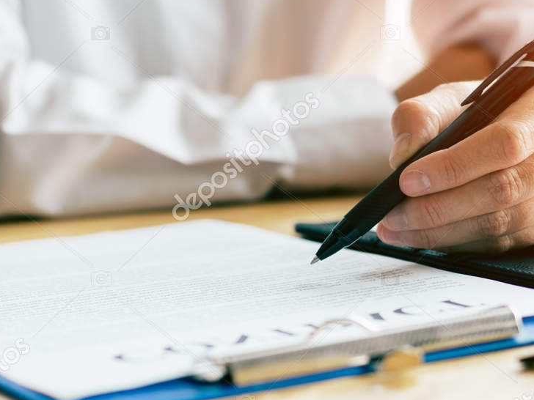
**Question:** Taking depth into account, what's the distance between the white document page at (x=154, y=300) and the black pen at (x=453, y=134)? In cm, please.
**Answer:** The distance is about 15.3cm.

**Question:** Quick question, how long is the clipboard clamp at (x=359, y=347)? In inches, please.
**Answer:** Around 4.4in long.

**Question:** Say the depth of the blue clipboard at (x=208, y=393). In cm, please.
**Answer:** Depth: 39.3cm.

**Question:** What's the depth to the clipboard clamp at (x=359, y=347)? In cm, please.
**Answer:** 40.6cm, roughly.

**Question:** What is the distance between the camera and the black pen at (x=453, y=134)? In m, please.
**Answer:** I'd say 0.523m.

